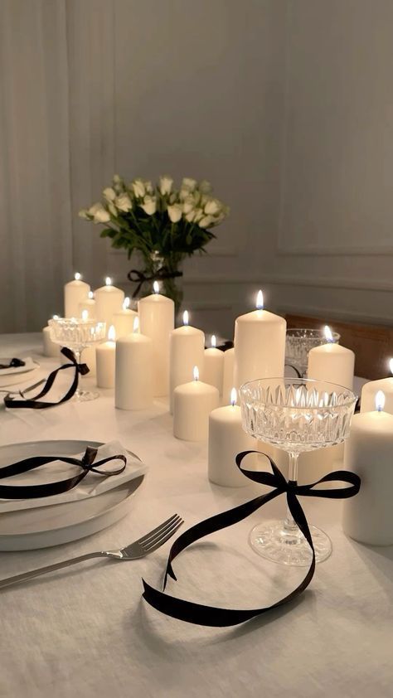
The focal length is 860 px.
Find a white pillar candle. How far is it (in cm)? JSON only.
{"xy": [158, 335], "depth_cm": 124.9}
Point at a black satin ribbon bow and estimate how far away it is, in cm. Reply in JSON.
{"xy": [235, 517], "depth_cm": 73.8}
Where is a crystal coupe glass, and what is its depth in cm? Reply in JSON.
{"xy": [295, 434], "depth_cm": 74.6}
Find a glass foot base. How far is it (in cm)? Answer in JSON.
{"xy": [288, 544], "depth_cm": 74.9}
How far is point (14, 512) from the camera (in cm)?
75.1
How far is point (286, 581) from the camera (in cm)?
69.5
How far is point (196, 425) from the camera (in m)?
1.009
